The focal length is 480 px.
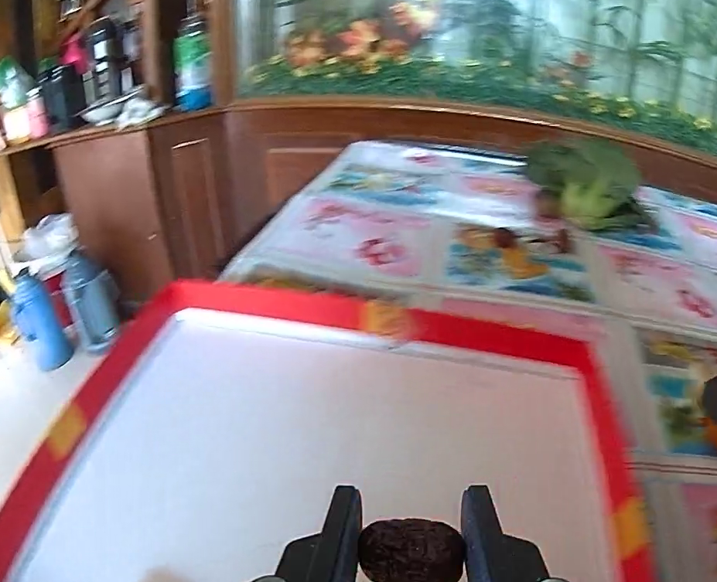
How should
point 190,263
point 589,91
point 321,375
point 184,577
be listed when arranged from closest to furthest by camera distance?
1. point 184,577
2. point 321,375
3. point 589,91
4. point 190,263

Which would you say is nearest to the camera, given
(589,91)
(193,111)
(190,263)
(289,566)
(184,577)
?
(289,566)

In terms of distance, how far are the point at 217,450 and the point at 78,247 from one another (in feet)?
5.369

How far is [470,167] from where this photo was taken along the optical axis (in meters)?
0.622

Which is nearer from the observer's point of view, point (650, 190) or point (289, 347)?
point (289, 347)

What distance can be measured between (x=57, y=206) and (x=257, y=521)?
2.069 m

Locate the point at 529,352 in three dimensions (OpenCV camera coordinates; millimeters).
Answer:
(100, 35, 266)

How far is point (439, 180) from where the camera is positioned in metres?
0.578

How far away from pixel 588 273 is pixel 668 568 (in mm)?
280

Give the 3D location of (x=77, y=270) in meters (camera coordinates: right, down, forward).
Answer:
(-0.927, -0.107, 1.383)

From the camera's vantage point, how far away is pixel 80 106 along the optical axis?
1.341 m

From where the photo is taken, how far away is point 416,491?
0.640 ft

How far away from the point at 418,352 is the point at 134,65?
5.449 ft

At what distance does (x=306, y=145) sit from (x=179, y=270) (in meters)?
0.588

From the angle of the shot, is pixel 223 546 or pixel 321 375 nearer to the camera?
pixel 223 546

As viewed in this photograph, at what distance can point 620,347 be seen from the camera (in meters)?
0.298

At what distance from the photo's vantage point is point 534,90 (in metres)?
1.245

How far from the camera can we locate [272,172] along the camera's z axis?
1446 mm

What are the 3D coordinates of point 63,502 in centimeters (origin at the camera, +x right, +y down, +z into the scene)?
(-14.3, 9.1, 17.7)

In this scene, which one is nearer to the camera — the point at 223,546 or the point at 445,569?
the point at 445,569

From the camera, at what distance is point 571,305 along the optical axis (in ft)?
1.119

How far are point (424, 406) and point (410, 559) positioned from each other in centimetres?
14.9

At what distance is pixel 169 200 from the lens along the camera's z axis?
1.411m
